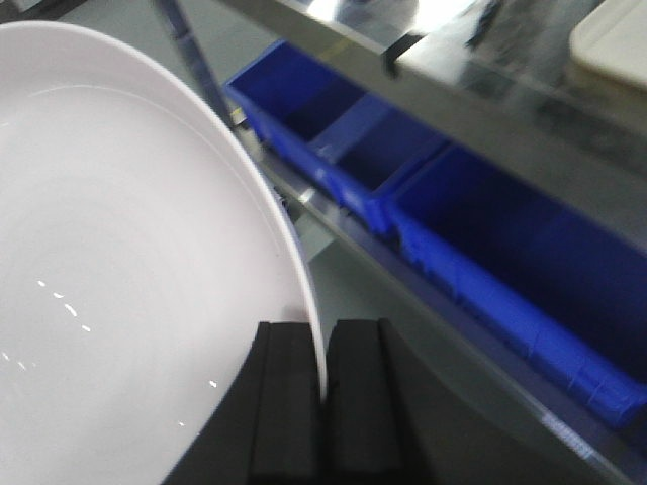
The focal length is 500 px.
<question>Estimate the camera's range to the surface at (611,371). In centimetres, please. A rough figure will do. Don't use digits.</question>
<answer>fifty-seven centimetres</answer>
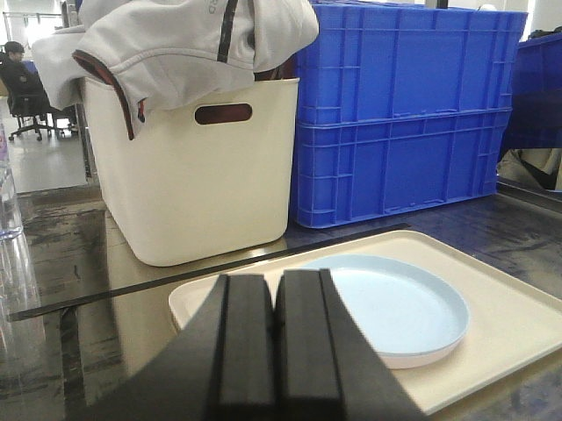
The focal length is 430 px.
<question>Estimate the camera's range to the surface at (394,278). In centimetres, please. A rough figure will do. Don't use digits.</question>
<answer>fifty-one centimetres</answer>
